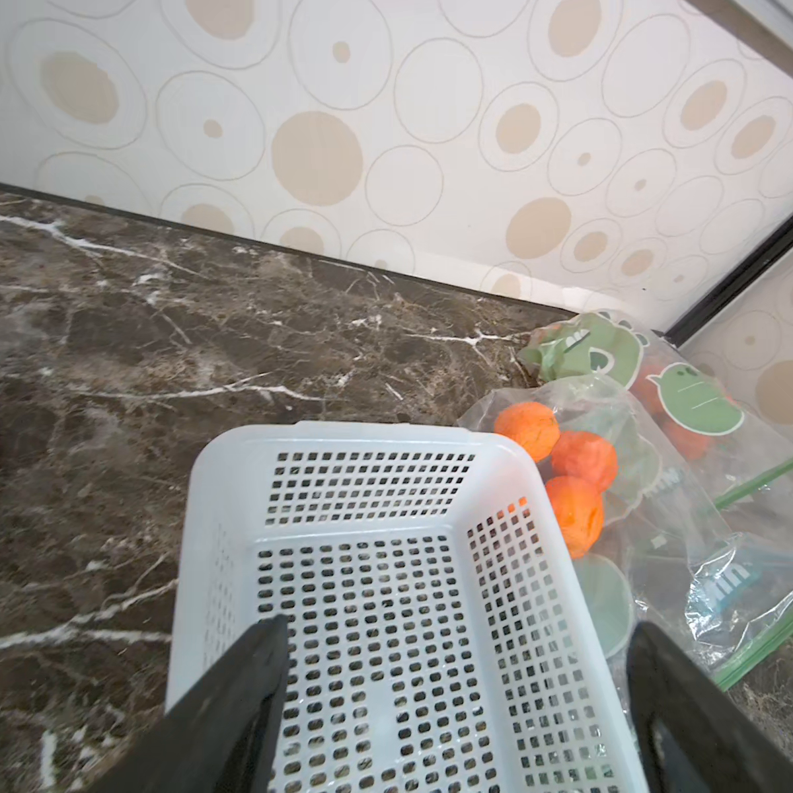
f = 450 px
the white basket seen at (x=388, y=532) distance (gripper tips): 322 millimeters
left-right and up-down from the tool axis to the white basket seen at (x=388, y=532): 58 millimeters left / 200 millimeters down
